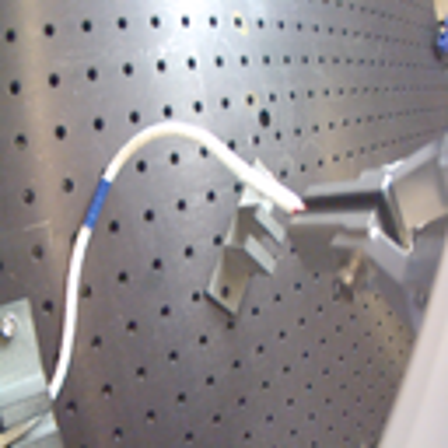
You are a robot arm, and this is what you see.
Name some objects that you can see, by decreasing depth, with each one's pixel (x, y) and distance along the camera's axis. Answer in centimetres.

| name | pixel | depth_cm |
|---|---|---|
| metal bracket | [243, 253] | 25.4 |
| metal bracket | [26, 411] | 17.7 |

